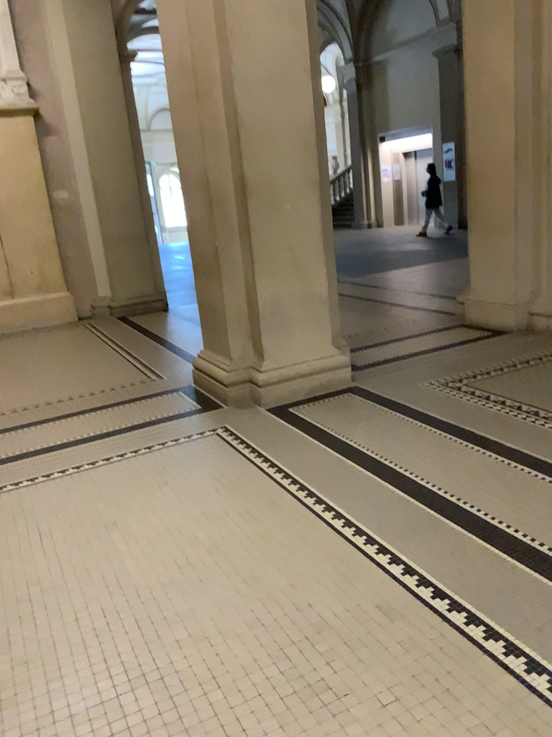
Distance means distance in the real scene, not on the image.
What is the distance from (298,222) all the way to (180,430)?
1549 mm

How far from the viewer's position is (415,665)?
1805mm

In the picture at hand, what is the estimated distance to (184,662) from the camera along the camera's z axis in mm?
1918

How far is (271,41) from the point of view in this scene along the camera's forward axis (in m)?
3.78

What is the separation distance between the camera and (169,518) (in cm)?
279

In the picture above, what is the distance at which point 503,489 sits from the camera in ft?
8.92

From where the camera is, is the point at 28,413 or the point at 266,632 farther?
the point at 28,413

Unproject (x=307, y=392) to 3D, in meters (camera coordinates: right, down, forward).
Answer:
(0.21, 0.16, 4.24)

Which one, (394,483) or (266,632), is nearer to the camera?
(266,632)

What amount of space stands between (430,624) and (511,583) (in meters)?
0.35

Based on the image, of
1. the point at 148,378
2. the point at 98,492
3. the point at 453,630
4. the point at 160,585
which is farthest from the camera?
the point at 148,378

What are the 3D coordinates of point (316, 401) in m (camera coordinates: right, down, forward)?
(0.26, 0.22, 4.11)

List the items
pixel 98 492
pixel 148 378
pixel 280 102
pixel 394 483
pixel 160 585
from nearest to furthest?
1. pixel 160 585
2. pixel 394 483
3. pixel 98 492
4. pixel 280 102
5. pixel 148 378

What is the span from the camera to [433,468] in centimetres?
298

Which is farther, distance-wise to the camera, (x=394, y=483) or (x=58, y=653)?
(x=394, y=483)

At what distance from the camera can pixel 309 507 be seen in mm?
2756

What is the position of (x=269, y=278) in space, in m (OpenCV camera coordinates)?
(-0.05, -0.59, 4.10)

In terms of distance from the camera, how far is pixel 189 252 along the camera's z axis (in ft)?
14.5

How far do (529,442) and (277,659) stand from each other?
1.87m

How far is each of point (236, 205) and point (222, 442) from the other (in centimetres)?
150

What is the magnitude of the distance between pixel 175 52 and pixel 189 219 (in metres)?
1.02

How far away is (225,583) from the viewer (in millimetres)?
2283

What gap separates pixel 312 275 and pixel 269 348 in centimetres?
59
